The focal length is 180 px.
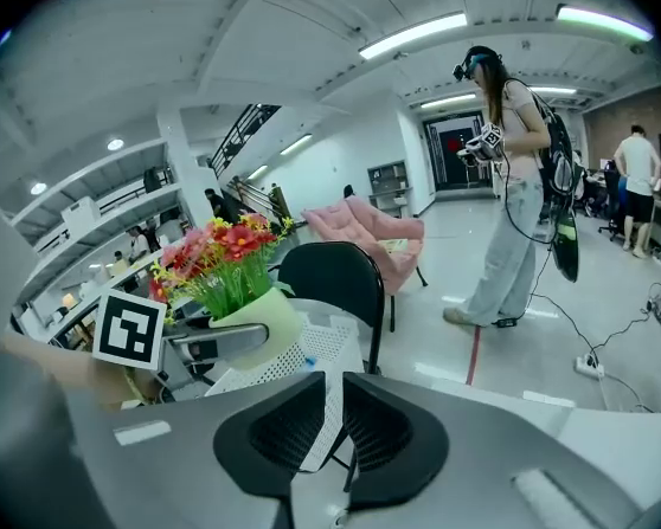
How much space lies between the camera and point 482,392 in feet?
0.946

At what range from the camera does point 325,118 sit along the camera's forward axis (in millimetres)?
3922

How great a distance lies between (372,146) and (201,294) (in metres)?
4.493

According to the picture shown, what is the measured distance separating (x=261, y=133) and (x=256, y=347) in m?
5.362

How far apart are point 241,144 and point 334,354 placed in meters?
6.496

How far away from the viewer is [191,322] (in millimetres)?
196

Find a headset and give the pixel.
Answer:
(474,59)

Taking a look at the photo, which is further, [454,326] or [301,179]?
[301,179]

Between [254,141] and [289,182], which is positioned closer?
[254,141]

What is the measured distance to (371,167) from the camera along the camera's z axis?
12.589ft

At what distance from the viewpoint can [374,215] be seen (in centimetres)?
149.3

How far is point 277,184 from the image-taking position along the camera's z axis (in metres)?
5.790

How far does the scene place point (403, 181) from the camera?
3514mm

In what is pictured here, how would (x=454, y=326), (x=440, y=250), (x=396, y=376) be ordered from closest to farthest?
(x=396, y=376) → (x=454, y=326) → (x=440, y=250)

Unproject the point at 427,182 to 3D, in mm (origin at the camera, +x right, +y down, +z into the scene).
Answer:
(2588, -2271, 4363)

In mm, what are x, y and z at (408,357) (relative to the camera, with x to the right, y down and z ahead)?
(450, 534, 899)

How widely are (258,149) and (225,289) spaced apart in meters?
5.943

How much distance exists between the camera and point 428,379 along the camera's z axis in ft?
2.422
